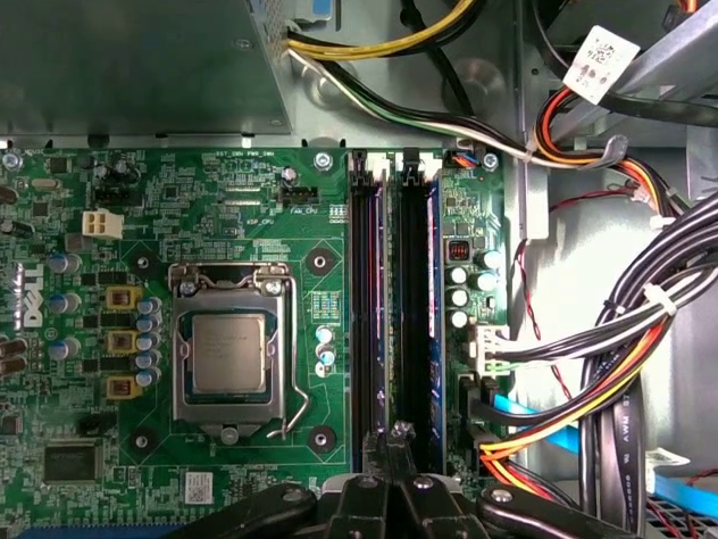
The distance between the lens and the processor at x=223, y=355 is 18 cm.
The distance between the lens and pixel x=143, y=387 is 18 cm.
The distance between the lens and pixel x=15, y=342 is 18 cm.
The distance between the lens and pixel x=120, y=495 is 19 cm.
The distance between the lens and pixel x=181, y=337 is 18 cm.
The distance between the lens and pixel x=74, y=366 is 19 cm.
